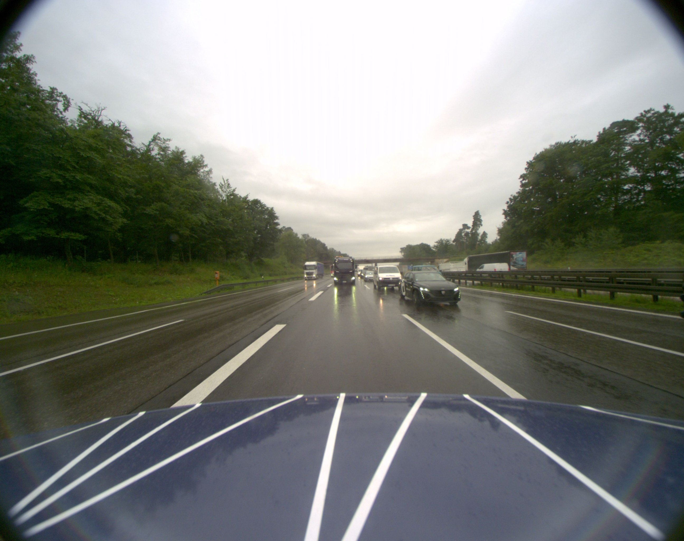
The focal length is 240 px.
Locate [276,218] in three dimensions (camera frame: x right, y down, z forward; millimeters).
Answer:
(-14915, -12067, 53555)

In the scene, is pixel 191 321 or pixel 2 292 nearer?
pixel 191 321

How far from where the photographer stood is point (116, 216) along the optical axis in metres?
15.9

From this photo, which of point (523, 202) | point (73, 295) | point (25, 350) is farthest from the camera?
point (523, 202)

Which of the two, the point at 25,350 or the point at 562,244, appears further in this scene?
the point at 562,244

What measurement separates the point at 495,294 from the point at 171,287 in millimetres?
24033

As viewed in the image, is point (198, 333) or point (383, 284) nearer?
point (198, 333)

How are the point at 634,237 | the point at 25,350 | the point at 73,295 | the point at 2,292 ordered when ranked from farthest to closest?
the point at 634,237
the point at 73,295
the point at 2,292
the point at 25,350

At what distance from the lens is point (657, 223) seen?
36017 millimetres

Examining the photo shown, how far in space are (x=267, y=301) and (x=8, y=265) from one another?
47.4ft

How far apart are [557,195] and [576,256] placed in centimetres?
2190

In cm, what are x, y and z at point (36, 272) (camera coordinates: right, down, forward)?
(-1744, -4, 1364)

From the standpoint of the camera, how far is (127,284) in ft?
55.2

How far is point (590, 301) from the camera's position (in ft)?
34.1

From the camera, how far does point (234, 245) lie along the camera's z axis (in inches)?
1457

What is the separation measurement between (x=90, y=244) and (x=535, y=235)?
80255mm

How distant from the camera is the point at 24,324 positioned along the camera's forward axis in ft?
31.4

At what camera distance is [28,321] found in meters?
9.72

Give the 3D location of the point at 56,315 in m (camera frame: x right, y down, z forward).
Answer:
(-12.82, 1.86, 10.73)

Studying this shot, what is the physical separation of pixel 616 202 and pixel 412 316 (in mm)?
56496

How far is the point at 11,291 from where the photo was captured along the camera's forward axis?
1090 cm

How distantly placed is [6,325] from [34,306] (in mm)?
1650

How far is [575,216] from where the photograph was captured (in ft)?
154
